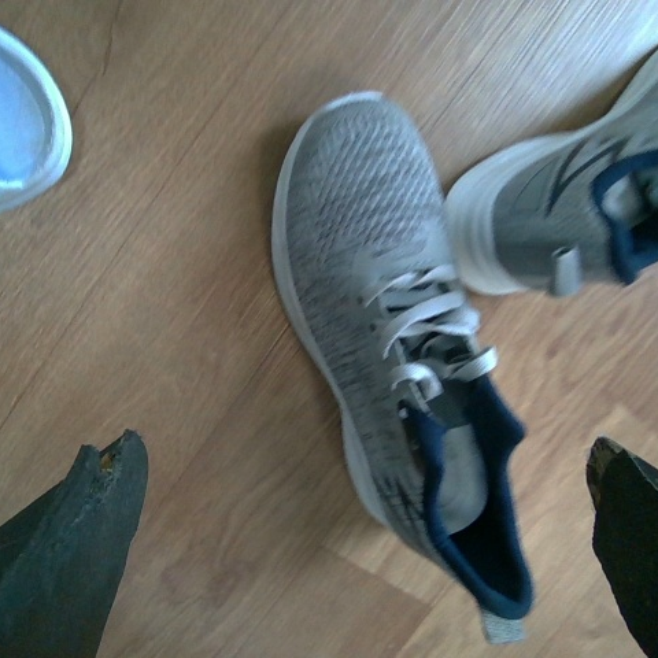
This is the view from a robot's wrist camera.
<question>How far away from the fingertips is the grey sneaker at pixel column 384, row 318? Report lengths in cm.</question>
<answer>14.8</answer>
